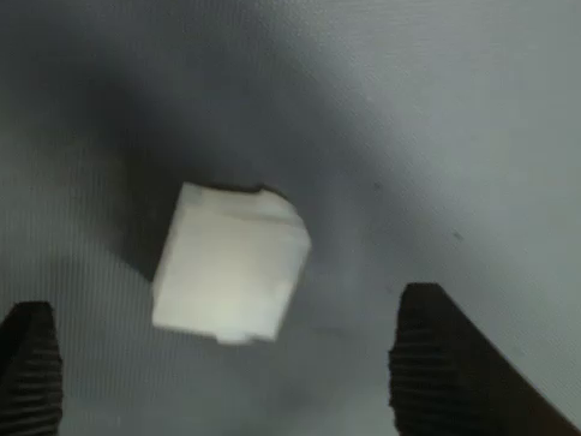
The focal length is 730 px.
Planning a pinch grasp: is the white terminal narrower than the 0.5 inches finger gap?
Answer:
Nope.
